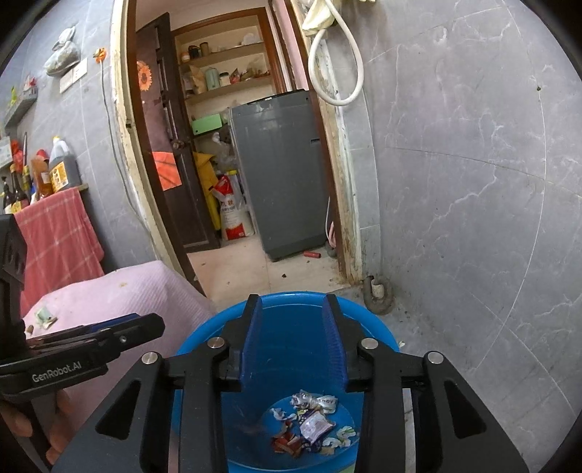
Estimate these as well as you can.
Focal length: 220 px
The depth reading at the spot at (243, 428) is 29.5 centimetres.
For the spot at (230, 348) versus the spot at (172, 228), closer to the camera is the spot at (230, 348).
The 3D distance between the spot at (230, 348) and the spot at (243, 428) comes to 37.5 centimetres.
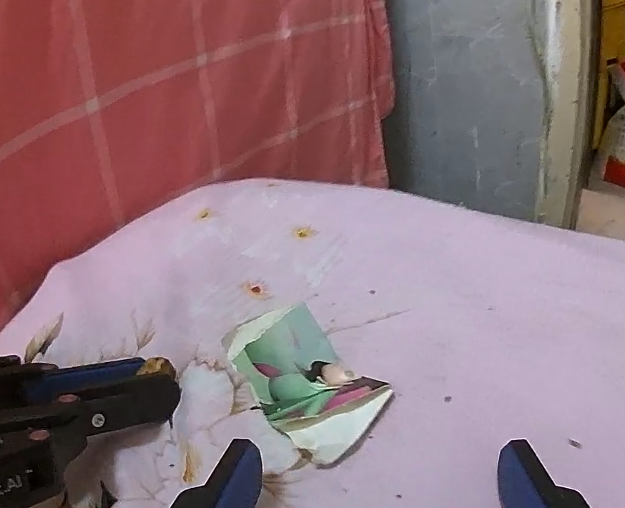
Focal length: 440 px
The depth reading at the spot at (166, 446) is 13.7 centimetres.
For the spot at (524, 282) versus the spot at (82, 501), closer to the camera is the spot at (82, 501).
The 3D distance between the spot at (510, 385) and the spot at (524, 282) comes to 6.1 centimetres.
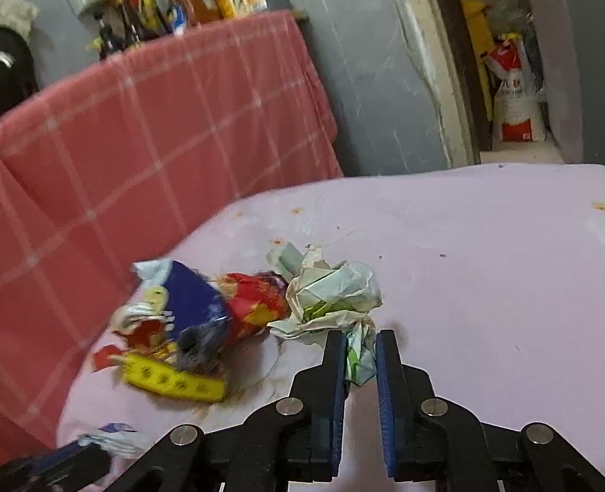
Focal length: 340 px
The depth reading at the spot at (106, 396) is 21.4 centimetres.
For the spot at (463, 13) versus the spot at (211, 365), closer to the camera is the spot at (211, 365).
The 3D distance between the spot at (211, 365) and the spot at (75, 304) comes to 22.3 centimetres.
